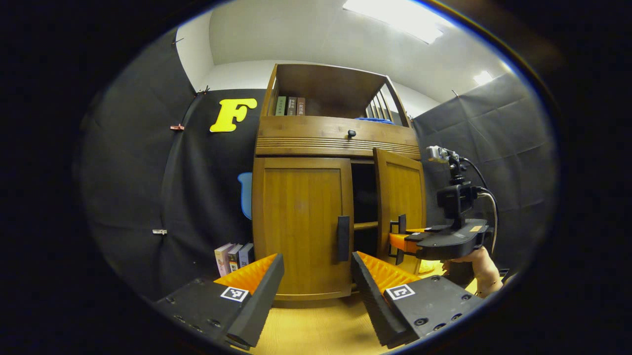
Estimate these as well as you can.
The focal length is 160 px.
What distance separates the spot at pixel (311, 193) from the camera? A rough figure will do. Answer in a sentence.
Looking through the camera, the spot at pixel (311, 193) is about 43 cm away.

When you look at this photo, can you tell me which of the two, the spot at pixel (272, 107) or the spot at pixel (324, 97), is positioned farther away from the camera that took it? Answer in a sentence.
Seen from the camera, of the spot at pixel (272, 107) and the spot at pixel (324, 97) the further one is the spot at pixel (324, 97).

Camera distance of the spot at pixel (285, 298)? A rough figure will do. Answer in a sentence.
As far as I can tell, the spot at pixel (285, 298) is 36 cm from the camera.

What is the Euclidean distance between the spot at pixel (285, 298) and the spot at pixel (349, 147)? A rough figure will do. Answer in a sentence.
The vector from the spot at pixel (285, 298) to the spot at pixel (349, 147) has a length of 58 cm.

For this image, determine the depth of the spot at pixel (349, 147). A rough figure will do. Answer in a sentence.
As far as I can tell, the spot at pixel (349, 147) is 46 cm from the camera.

